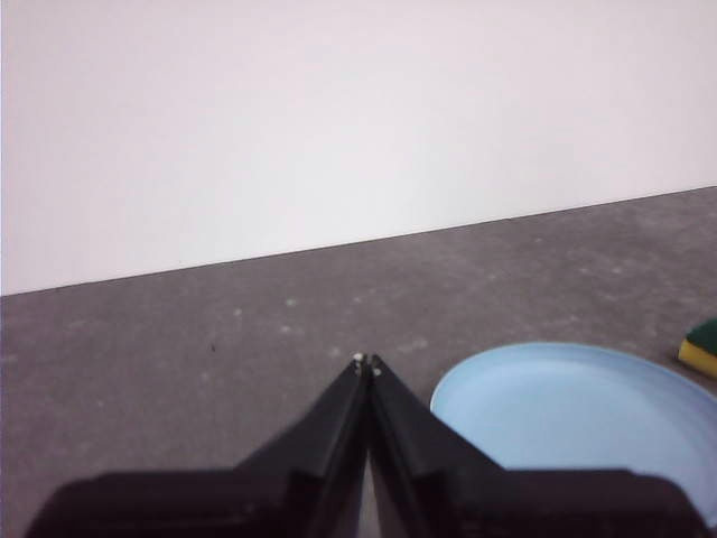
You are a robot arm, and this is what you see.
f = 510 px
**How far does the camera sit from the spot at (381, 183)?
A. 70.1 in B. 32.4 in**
B.

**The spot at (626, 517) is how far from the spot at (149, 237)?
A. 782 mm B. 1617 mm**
A.

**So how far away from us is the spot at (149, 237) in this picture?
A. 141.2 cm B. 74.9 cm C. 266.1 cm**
B.

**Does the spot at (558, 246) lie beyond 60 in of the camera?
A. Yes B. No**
B.

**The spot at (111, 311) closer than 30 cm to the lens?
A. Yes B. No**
B.

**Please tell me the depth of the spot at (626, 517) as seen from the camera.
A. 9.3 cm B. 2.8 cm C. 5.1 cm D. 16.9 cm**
C.

